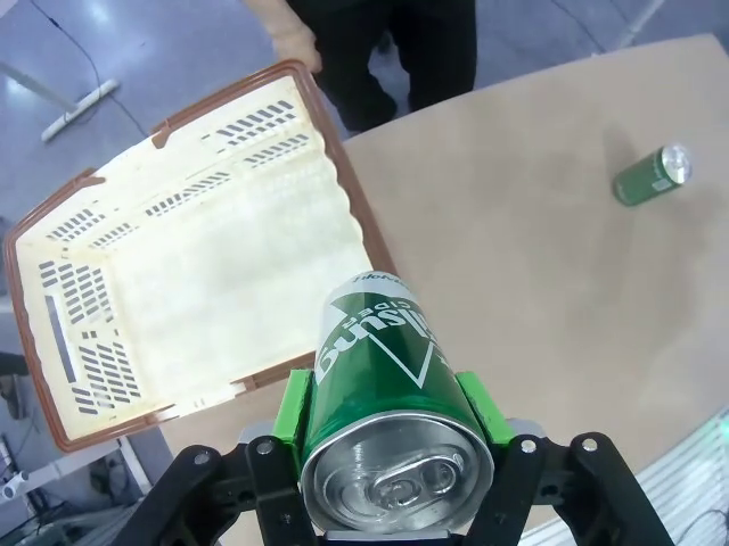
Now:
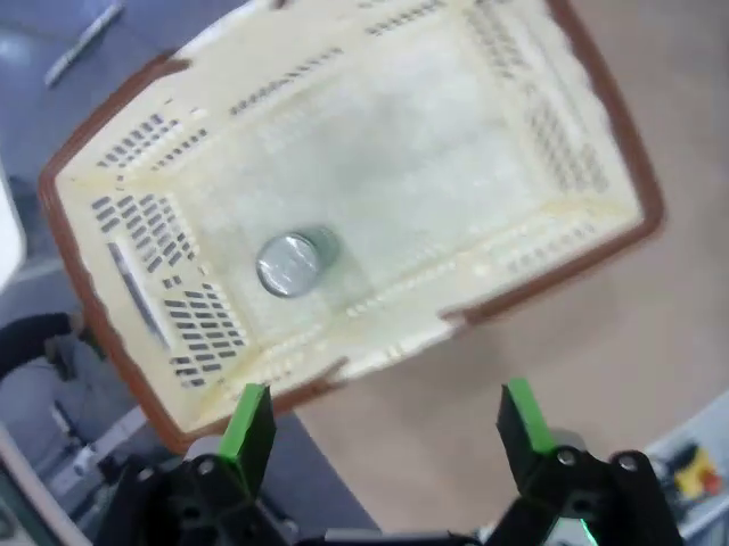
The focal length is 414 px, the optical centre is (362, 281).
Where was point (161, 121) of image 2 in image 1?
[91, 214]
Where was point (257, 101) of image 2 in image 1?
[168, 207]
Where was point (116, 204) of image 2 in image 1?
[58, 268]
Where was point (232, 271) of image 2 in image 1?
[140, 337]
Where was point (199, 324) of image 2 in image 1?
[103, 371]
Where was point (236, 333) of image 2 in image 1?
[134, 387]
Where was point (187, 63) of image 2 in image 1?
[103, 179]
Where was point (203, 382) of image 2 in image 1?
[96, 412]
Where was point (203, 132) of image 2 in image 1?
[126, 225]
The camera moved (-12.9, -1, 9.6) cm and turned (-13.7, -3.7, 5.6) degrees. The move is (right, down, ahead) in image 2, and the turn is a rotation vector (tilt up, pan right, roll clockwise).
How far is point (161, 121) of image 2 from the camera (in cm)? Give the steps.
In image 1: (91, 214)
Lens distortion: too large to triangulate
Depth by eye ≈ 29.2 cm
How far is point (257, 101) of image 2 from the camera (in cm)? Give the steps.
In image 1: (168, 207)
Lens distortion: too large to triangulate
Depth by eye ≈ 36.9 cm
